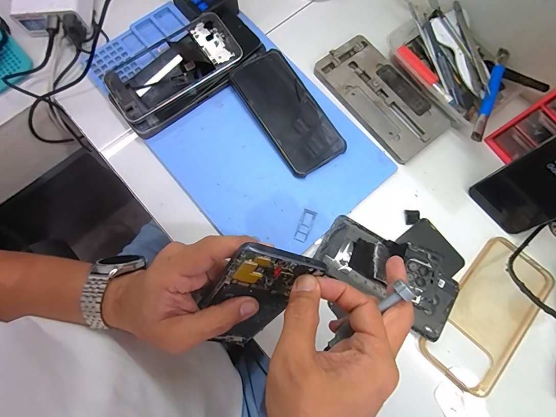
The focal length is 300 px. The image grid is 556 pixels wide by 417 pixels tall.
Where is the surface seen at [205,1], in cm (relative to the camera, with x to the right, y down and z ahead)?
(-9.7, -27.5, 40.4)

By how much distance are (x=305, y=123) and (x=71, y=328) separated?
0.327 metres

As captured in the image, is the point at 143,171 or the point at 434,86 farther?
the point at 143,171

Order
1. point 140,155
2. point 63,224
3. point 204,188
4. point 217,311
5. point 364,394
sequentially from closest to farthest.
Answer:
point 364,394
point 217,311
point 204,188
point 140,155
point 63,224

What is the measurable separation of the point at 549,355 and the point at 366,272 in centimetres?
22.8

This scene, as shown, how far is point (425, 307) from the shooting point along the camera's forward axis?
33.5 centimetres

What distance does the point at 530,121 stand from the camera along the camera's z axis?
14.15 inches

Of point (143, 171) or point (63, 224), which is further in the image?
point (63, 224)

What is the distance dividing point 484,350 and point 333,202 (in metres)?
0.234

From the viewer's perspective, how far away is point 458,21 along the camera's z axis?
0.404m

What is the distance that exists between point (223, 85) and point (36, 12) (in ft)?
0.830

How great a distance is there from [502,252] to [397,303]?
207 millimetres

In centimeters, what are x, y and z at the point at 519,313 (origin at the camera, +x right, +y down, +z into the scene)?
(27.5, 11.9, 34.7)

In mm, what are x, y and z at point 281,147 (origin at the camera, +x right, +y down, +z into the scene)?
(4, -74, 374)

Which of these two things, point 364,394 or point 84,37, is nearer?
point 364,394

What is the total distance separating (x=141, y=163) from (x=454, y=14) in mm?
862

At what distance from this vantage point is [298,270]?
0.233 metres

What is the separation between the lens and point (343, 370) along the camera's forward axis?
0.626 ft

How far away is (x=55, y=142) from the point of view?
459mm

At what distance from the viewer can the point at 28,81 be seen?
0.399 m

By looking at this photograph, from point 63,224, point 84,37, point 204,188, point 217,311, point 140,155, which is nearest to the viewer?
point 217,311

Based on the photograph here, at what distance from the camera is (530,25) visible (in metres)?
0.368

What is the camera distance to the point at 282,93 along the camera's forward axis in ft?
1.268
